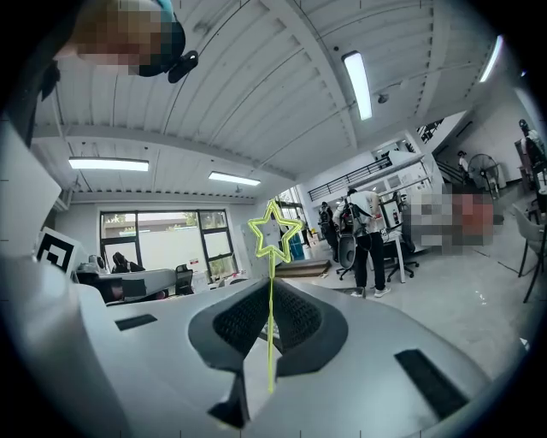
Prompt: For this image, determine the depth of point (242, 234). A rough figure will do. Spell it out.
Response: Three hundred fifty-three centimetres

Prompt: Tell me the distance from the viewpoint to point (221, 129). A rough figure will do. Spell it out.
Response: One hundred fifty-three centimetres

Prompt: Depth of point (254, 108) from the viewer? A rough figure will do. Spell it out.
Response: One hundred thirty-seven centimetres

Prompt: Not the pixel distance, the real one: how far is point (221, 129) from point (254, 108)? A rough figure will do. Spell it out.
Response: Fifty-six centimetres

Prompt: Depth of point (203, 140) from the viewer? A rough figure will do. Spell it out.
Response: One hundred sixty-two centimetres

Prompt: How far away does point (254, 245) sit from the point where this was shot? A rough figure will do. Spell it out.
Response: Three hundred seventy-three centimetres

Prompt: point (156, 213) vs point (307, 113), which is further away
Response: Point (156, 213)

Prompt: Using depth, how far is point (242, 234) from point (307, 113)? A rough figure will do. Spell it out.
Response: Three hundred sixteen centimetres

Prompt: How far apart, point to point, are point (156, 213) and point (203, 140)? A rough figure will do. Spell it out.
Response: Two hundred forty-one centimetres

